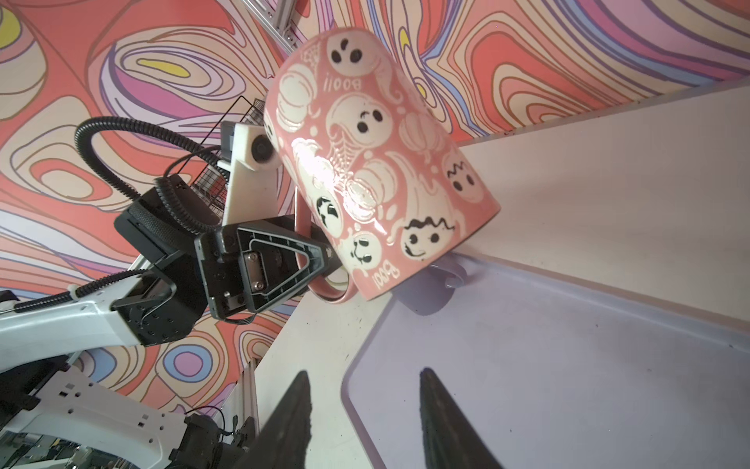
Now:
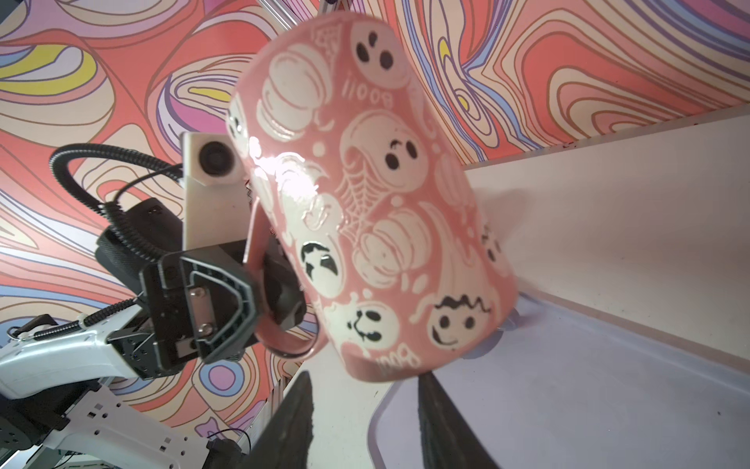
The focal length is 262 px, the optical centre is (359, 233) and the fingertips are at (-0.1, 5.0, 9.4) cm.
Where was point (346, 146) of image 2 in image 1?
[329, 124]
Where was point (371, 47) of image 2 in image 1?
[343, 51]
